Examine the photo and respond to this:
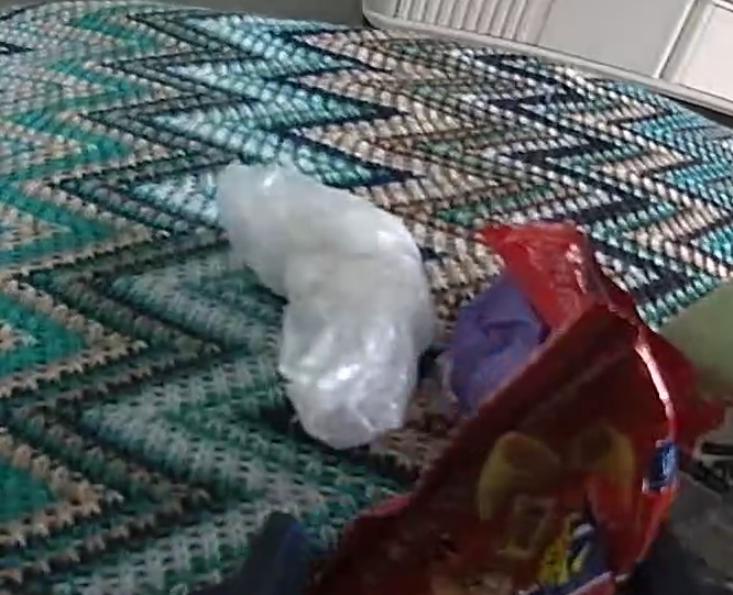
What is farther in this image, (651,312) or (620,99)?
(620,99)

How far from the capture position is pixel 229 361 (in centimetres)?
16.5

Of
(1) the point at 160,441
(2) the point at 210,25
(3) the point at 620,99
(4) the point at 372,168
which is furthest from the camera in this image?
(3) the point at 620,99

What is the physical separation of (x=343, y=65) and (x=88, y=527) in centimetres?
22.0

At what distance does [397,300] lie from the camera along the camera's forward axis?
14.3 centimetres

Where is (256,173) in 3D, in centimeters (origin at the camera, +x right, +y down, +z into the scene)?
(-3.0, -3.4, 18.1)

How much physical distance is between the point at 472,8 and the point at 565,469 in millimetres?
1273

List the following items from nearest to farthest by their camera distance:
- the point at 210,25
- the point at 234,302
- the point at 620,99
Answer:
the point at 234,302 < the point at 210,25 < the point at 620,99

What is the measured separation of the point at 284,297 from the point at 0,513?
93 millimetres

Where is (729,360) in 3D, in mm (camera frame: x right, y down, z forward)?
(86, 14, 144)

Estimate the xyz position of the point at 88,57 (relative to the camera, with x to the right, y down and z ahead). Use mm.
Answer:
(-123, -104, 265)

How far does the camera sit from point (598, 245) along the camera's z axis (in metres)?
0.226

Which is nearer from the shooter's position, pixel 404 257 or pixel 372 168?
pixel 404 257

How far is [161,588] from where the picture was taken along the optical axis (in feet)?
0.399

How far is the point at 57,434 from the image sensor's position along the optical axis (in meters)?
0.142

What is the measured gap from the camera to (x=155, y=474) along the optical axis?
140mm

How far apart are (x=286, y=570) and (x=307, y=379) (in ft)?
0.099

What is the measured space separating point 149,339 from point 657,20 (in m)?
1.355

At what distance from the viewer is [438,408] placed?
164mm

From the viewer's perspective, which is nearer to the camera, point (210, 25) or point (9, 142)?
point (9, 142)

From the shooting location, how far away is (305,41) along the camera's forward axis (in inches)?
11.51

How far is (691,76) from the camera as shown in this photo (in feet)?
4.277

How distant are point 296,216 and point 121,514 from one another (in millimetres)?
82
